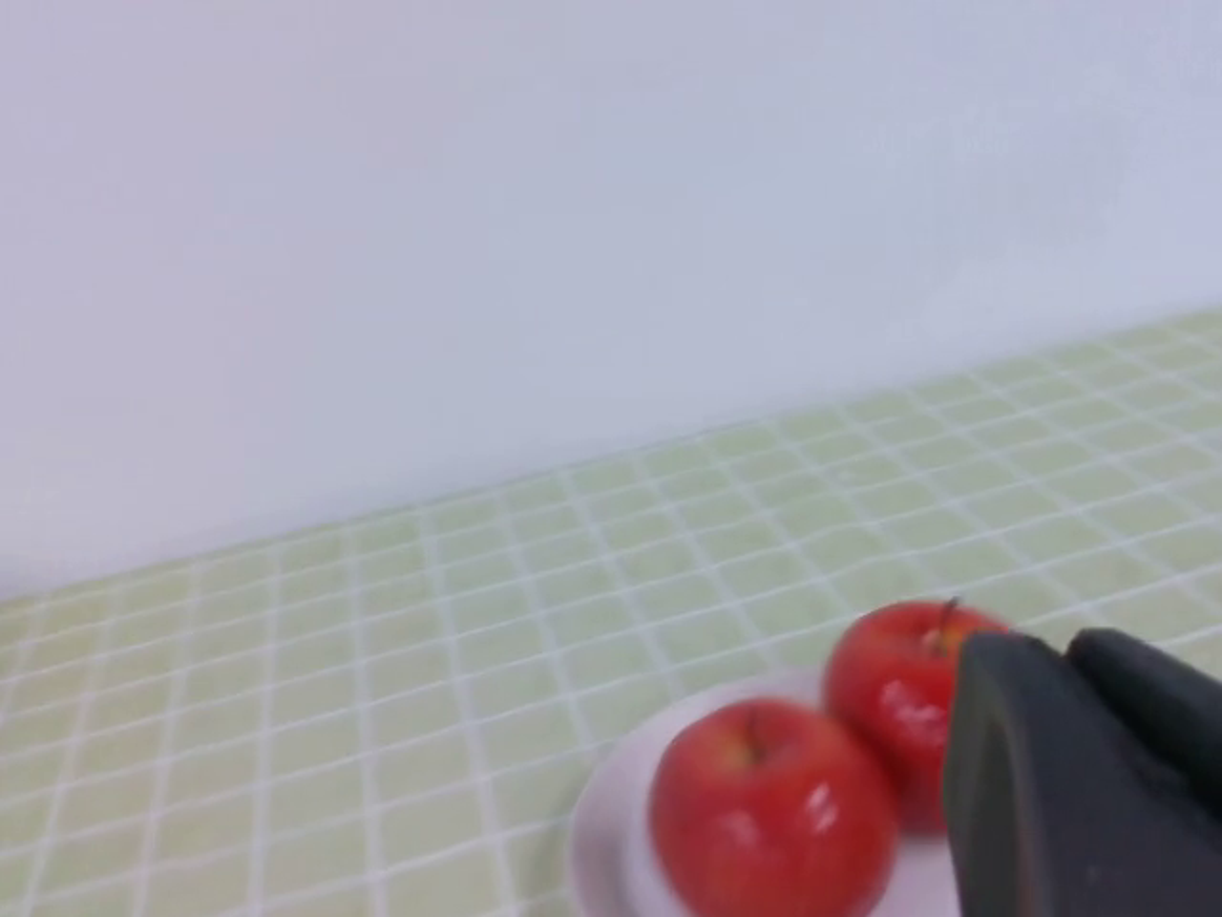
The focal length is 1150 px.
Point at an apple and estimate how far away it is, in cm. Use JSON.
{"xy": [774, 820], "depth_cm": 34.2}
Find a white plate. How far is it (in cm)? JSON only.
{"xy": [617, 879], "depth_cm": 42.4}
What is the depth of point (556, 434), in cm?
75.2
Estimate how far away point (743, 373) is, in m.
0.758
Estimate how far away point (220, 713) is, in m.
0.584
